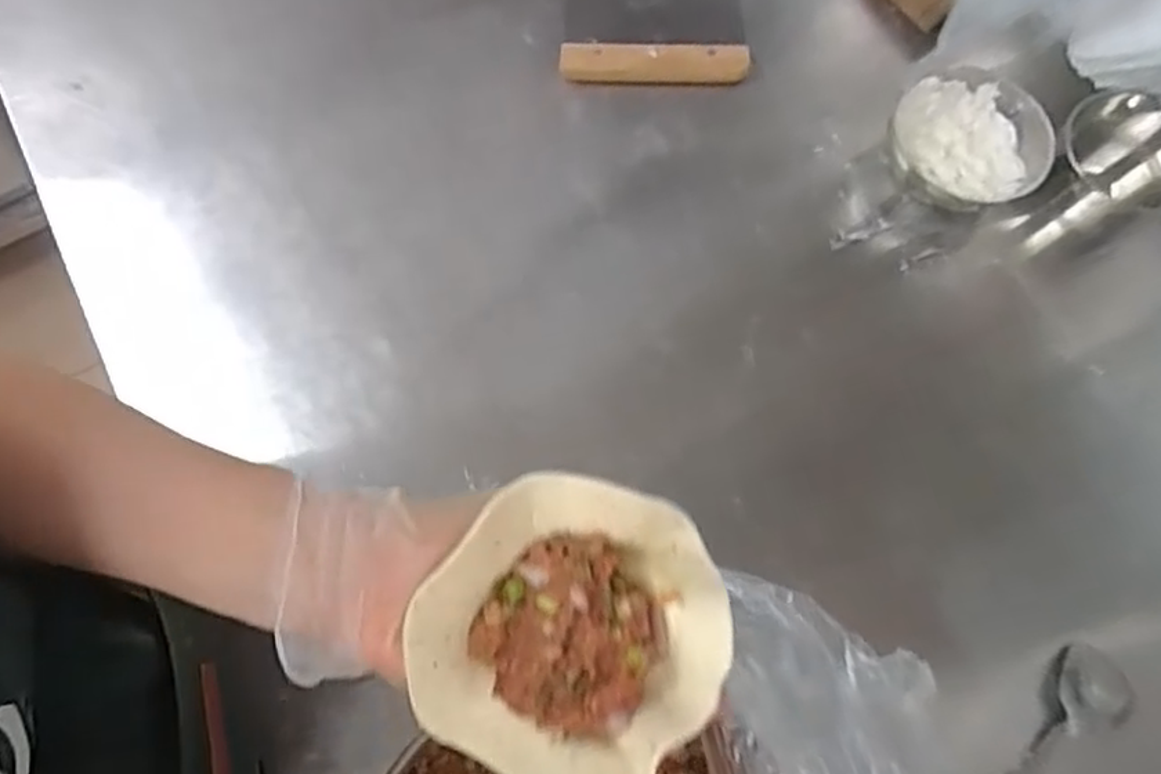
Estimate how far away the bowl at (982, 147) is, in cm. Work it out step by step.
Edges: (888, 140), (1056, 140)
Actual size ~ 12.6 cm
Apparent size = 1056 - 888 = 168 px
Focal length ~ 850 px
Distance from the camera = focal length * actual size / apparent size = 850 * 12.6 / 168 = 63.8 cm
